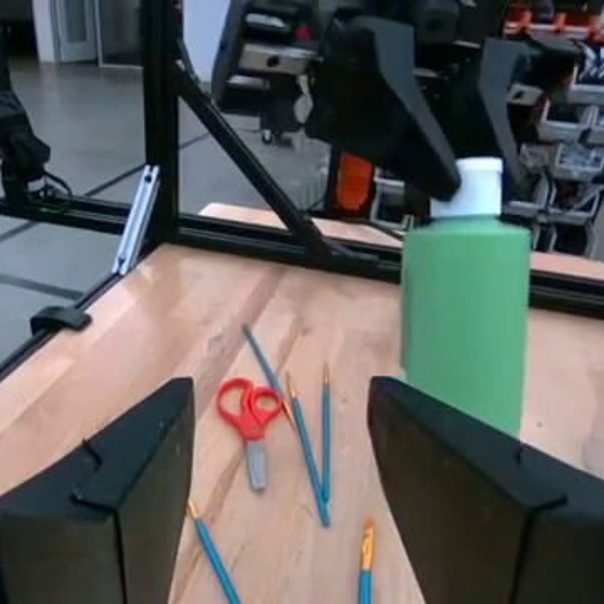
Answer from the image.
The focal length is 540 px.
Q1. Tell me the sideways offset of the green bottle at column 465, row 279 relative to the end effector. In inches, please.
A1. Close to 3.2 inches right.

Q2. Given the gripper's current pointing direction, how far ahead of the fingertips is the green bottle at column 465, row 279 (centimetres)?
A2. About 10.1 centimetres, forward only.

